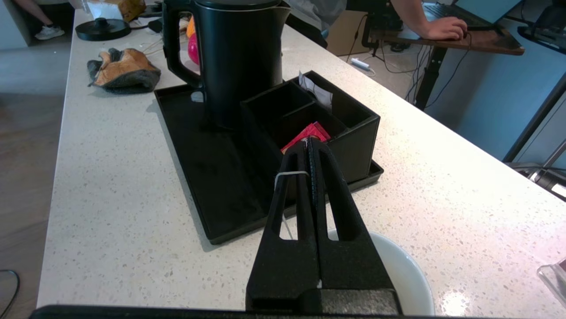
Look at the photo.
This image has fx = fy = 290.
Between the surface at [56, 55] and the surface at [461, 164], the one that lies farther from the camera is the surface at [56, 55].
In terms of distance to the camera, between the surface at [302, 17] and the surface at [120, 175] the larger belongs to the surface at [302, 17].
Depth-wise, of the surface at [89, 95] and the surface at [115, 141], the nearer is the surface at [115, 141].
